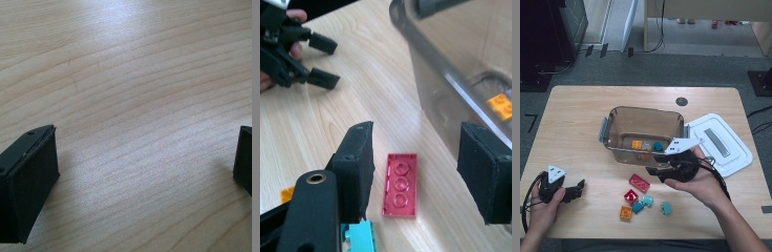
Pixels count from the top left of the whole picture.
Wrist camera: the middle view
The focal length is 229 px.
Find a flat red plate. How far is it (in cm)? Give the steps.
Position in the image: (402, 178)
Opposite edges: (398, 216), (401, 153)
Size in pixels = √((401 − 398)² + (216 − 153)²) = 63 px
Actual size ≈ 6.3 cm
Depth = focal length × actual size / size in pixels = 229 × 6.3 / 63 = 22.9 cm
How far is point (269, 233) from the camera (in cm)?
6.2
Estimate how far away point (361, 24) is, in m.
0.415
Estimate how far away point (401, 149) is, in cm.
26.0
